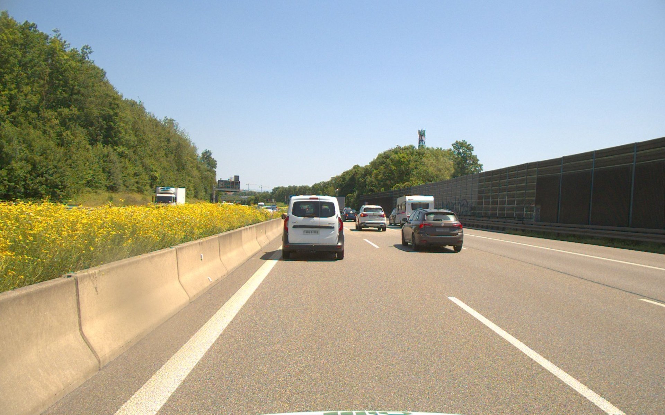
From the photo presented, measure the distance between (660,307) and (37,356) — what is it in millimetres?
8899

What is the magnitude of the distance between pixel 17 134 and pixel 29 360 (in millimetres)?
58221

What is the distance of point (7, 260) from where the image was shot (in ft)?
16.5

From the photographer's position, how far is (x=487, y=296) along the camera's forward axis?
9.78 m

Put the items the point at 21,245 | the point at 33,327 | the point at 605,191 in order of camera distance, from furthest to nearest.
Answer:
the point at 605,191
the point at 21,245
the point at 33,327

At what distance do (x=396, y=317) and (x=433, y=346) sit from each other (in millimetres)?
1667

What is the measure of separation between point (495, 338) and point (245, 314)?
135 inches

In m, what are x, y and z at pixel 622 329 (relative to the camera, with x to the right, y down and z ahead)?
(3.69, 1.55, 7.24)

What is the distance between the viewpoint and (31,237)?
5499 millimetres

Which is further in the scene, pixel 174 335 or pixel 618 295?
pixel 618 295

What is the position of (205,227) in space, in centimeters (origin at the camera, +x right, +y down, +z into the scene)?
(-264, 45, 1114)

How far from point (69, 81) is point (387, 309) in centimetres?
7322

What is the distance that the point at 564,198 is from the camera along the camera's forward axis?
35315mm

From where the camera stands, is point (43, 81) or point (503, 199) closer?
point (503, 199)

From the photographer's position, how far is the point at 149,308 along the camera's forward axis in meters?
6.82

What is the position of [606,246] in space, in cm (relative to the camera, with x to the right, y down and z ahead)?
(1201, 182, 2504)

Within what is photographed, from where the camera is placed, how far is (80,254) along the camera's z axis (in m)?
5.64

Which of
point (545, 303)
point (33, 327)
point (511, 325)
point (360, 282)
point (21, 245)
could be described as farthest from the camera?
point (360, 282)

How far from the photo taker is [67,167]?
196 feet

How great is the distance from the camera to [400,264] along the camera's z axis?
49.6 feet

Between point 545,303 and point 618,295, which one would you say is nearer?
point 545,303

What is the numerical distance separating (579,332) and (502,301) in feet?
7.47

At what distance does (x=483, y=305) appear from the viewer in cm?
897
